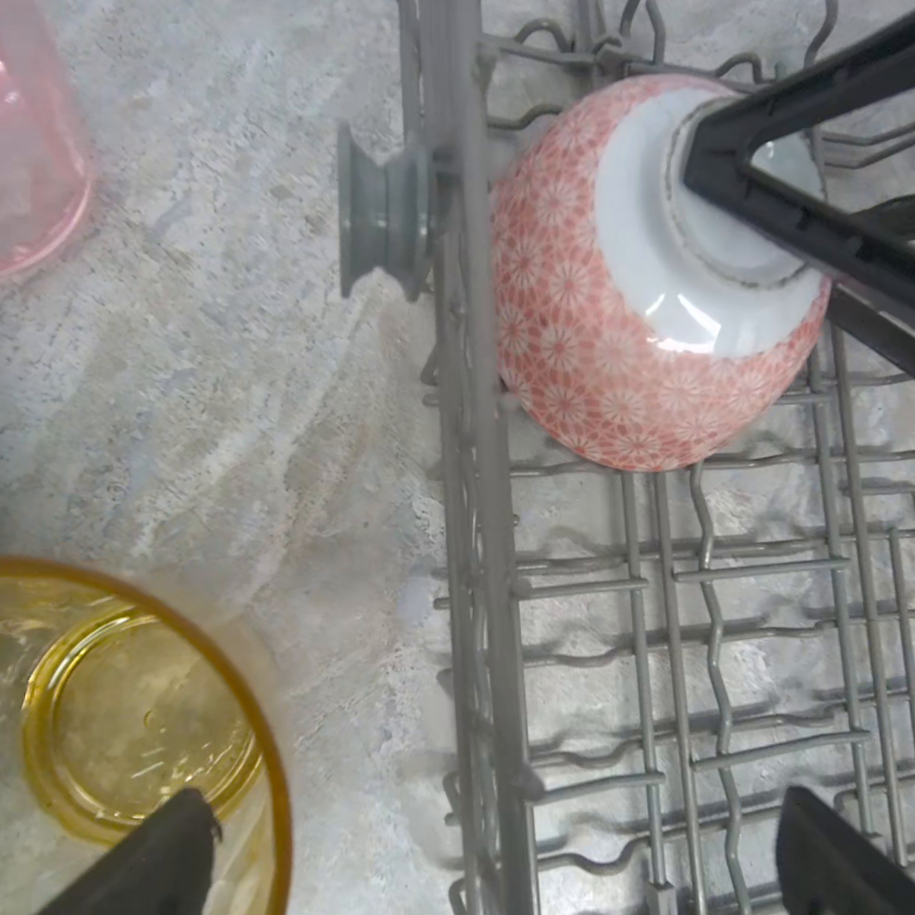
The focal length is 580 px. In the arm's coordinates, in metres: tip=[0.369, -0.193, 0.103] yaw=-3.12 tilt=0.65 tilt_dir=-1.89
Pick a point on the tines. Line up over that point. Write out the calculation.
Tines: pixel (711, 529)
Spot straight below the gripper: (419, 705)
Gap right in the image ≈ 0.104 m
Gap up in the image ≈ 0.052 m
Image right, in the arm's axes = (cos(yaw), sin(yaw)) = (cos(-3.12), sin(-3.12)) = (-1.000, -0.022)
Image up, in the arm's axes = (-sin(yaw), cos(yaw)) = (0.022, -1.000)
Move = gap right * image right + gap up * image up = 0.104 * (-1.000, -0.022) + 0.052 * (0.022, -1.000) = (-0.103, -0.054) m
New position = tip + move = (0.369, -0.193) + (-0.103, -0.054) = (0.266, -0.247) m
Length of the move = sqrt((-0.103)^2 + (-0.054)^2) = 0.116 m
Lined up before the move (within 0.02 m)? 0.116 >= 0.02, so no
